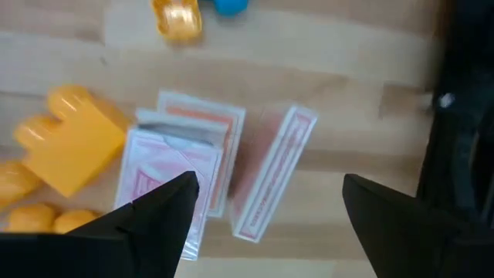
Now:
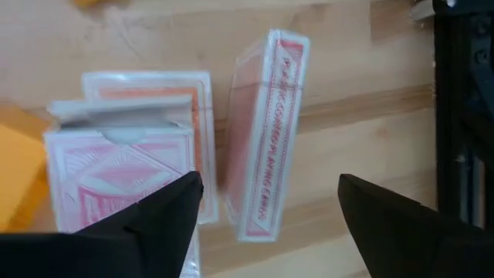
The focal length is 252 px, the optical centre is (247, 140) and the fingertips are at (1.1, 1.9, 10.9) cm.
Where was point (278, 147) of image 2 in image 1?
[276, 182]
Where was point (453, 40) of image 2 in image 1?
[444, 130]
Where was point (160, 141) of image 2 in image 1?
[199, 153]
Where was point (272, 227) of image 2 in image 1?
[258, 233]
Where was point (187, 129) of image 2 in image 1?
[219, 149]
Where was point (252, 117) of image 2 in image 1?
[264, 155]
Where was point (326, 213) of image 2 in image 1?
[306, 238]
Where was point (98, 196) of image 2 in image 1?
[148, 178]
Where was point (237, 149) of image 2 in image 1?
[250, 169]
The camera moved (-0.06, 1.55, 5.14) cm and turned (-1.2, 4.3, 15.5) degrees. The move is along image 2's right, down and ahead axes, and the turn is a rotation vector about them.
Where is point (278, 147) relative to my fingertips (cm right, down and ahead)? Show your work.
In image 1: (276, 182)
Lens distortion: small
Without the rotation = (276, 182) rotated by (1.2, -4.3, -15.5) degrees = (266, 170)
Shift in y = 170 - 147 = 23 px
Pixels from centre = 170 - 140 = 30 px
Depth = (focal length * move down - pixels from centre * move ahead) / shift = (252 * 1.55 - 30 * 5.14) / 23 = (390.6 - 154.2) / 23 = 236.4 / 23 = 10.3 cm
Right of the camera = (x - centre x) * depth / focal length = (278 - 247) * 10.3 / 252 = 1.3 cm
Down from the camera = (y - centre y) * depth / focal length = (147 - 140) * 10.3 / 252 = 0.3 cm
Offset = (right, down, depth) - fingertips = (1.3, 0.3, 10.3) - (1.1, 1.9, 10.9) = (0.2, -1.6, -0.6) cm
Would closing now pinch that exact spot? maybe
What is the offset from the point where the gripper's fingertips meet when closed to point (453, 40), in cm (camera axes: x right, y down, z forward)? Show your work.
In image 1: (444, 130)
Lens distortion: small
Without the rotation = (444, 130) rotated by (1.2, -4.3, -15.5) degrees = (406, 78)
Shift in x = 406 - 453 = -47 px
Pixels from centre = 406 - 247 = 159 px
Depth = (focal length * move right - pixels from centre * move ahead) / shift = (252 * (-0.06) - 159 * 5.14) / (-47) = (-15.12 - 817.26) / (-47) = -832.38 / (-47) = 17.7 cm
Right of the camera ~ 14.6 cm
Down from the camera ~ -7.1 cm
Offset = (right, down, depth) - fingertips = (14.6, -7.1, 17.7) - (1.1, 1.9, 10.9) = (13.5, -9.0, 6.8) cm
Would closing now pinch that exact spot? no
